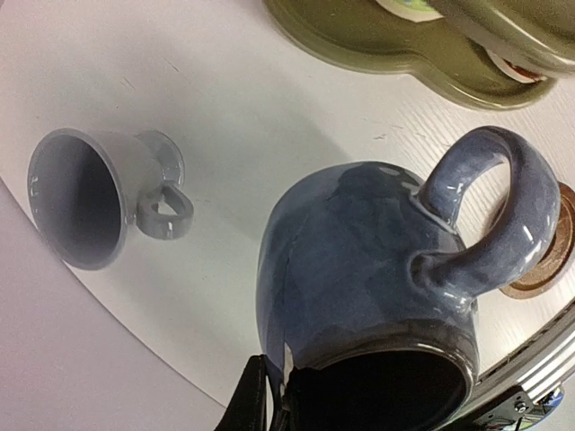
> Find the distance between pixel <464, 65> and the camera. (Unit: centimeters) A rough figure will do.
17 cm
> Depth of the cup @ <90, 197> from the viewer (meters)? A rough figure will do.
0.19 m
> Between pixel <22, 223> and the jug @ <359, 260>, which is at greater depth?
Pixel <22, 223>
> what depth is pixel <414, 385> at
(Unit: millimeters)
84 mm
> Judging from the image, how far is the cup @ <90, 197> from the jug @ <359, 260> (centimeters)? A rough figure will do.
19 cm
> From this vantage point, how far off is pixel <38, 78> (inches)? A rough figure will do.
9 in
